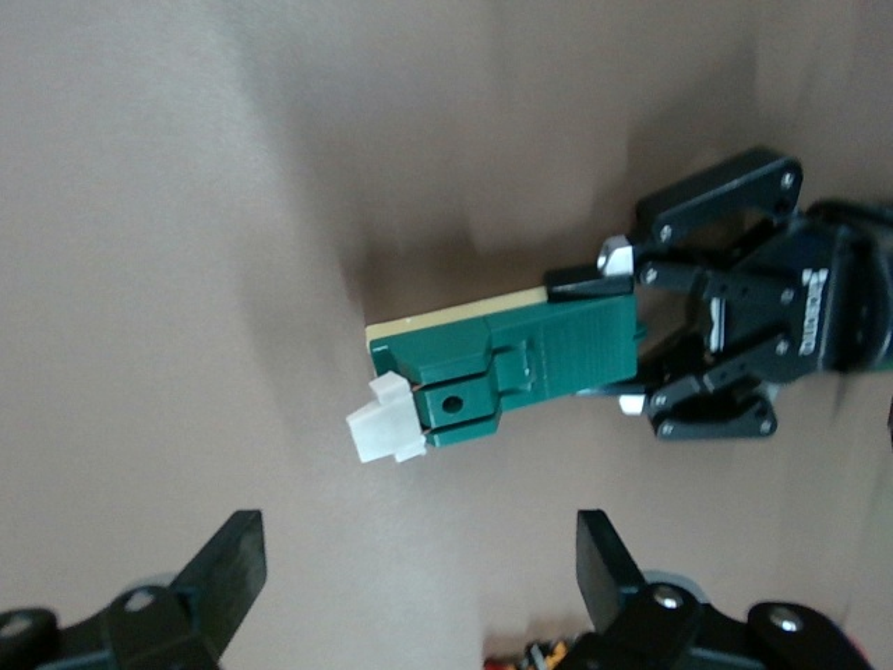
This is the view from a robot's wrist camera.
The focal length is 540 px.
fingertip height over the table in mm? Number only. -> 106
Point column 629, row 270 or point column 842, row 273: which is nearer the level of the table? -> point column 629, row 270
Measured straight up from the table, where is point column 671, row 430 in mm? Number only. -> 31
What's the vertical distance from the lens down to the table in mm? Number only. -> 229
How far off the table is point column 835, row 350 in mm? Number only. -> 50
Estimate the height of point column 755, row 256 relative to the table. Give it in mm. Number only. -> 36
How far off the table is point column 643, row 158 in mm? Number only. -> 0
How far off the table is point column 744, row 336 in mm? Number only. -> 38
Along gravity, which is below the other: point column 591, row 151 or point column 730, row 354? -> point column 591, row 151
